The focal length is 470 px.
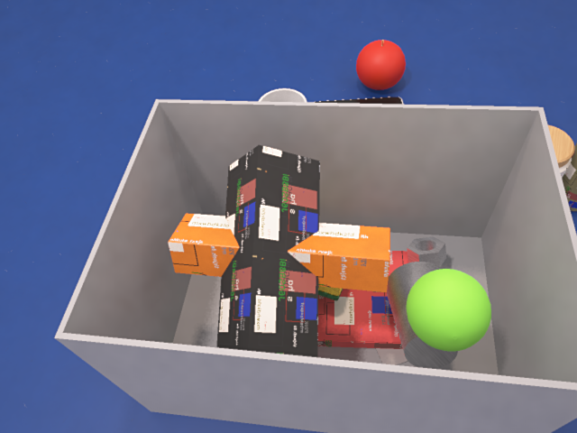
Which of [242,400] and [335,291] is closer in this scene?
[242,400]

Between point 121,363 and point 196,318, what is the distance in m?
0.204

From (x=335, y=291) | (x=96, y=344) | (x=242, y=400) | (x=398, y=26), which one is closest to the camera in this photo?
(x=96, y=344)

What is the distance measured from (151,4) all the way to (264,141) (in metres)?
0.683

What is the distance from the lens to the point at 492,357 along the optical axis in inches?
20.64

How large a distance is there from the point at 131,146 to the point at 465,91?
21.94 inches

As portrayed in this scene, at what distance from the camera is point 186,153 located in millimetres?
552

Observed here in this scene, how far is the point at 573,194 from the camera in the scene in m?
0.602

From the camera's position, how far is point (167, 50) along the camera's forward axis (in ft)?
3.018

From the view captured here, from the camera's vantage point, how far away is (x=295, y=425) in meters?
0.487

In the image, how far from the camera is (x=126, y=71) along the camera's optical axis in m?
0.891

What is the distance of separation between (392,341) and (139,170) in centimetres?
32.4

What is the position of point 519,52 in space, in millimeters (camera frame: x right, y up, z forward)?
(404, 286, 825)

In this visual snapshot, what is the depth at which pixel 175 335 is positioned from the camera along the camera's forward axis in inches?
22.51

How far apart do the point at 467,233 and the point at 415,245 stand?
0.308 ft

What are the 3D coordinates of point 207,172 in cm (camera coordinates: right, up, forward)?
(-9.8, 5.3, 57.6)

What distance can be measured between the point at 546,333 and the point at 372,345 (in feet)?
0.622

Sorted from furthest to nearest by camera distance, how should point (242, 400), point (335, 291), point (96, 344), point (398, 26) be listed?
point (398, 26) > point (335, 291) > point (242, 400) > point (96, 344)

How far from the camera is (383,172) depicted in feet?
1.757

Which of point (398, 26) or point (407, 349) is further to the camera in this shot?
point (398, 26)

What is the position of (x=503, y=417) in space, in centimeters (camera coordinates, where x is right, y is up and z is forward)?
(16.6, -15.5, 36.6)

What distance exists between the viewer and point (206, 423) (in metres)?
0.513
